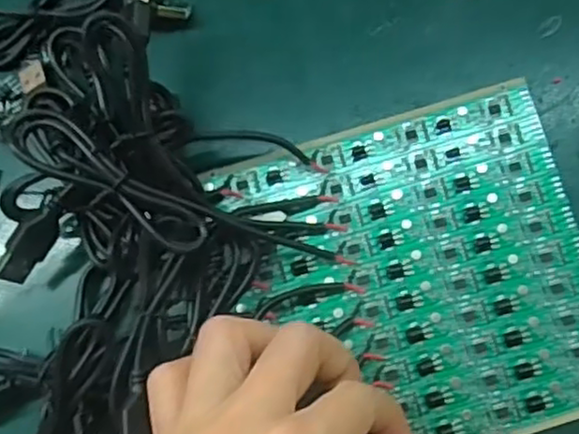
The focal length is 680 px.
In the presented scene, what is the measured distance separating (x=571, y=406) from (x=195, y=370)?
0.485 feet

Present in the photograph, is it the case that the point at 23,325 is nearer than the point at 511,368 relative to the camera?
No

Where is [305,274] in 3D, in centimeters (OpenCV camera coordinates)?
(0.7, 2.4, 28.4)

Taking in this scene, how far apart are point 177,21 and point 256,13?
0.113 feet

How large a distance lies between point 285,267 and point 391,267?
0.144ft

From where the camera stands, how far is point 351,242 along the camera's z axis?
0.932ft

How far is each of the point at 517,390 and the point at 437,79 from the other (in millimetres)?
136

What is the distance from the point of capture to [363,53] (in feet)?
0.993

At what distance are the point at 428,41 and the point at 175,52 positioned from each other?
0.111m

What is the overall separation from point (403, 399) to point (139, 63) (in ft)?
0.536

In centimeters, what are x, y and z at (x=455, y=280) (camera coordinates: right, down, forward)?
(6.9, 2.6, 27.5)

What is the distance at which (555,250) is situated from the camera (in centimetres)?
27.0

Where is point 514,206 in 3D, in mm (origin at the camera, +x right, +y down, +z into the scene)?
(94, -5, 276)

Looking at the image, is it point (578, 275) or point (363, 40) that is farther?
point (363, 40)

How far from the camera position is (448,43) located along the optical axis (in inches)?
11.70

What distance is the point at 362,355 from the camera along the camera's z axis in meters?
0.275

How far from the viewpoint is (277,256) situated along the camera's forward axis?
0.288 metres

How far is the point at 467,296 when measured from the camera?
0.273 m

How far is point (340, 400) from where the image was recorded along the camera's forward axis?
0.218 m

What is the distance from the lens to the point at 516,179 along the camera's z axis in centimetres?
27.8

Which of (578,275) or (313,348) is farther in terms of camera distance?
(578,275)

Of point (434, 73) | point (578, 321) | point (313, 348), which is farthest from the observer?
point (434, 73)

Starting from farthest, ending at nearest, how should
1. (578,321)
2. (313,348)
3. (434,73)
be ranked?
1. (434,73)
2. (578,321)
3. (313,348)
